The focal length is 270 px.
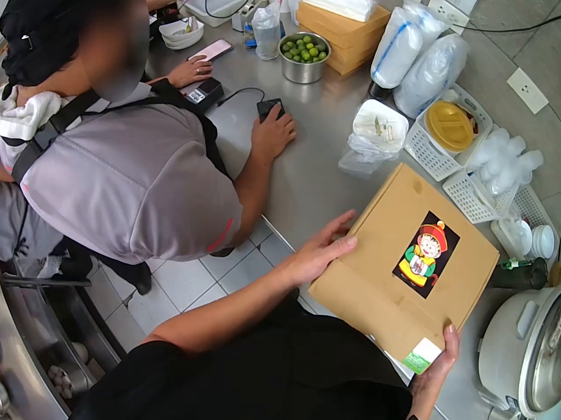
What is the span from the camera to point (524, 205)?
2.214ft

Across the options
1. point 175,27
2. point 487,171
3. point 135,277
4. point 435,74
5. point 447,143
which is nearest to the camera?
point 435,74

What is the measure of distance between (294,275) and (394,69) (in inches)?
24.03

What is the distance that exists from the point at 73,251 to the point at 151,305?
675 mm

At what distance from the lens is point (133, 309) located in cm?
149.7

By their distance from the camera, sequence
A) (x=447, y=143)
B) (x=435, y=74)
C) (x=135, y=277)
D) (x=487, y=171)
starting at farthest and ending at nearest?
(x=135, y=277), (x=487, y=171), (x=447, y=143), (x=435, y=74)

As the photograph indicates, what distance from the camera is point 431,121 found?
0.58 m

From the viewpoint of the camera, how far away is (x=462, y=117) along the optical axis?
0.60 metres

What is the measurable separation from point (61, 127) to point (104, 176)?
9.4 centimetres

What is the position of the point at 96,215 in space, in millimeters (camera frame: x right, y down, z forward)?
(-227, 6, 282)

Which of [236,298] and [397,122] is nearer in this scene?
[236,298]

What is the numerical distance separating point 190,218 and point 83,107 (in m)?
0.22

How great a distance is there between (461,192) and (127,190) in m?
0.77

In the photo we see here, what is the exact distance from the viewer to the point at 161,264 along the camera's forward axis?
1.59 meters

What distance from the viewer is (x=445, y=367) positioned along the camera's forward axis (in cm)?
34.3

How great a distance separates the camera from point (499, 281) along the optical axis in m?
0.61

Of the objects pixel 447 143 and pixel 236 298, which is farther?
pixel 447 143

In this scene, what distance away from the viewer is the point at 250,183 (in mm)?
572

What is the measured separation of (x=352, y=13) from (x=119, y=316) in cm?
203.0

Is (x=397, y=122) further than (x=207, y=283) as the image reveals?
No

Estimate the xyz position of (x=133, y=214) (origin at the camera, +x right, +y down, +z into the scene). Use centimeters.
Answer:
(-17.8, 0.4, 29.7)

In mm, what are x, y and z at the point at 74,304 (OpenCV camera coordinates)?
(-1338, 602, 1315)

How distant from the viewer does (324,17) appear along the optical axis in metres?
0.65
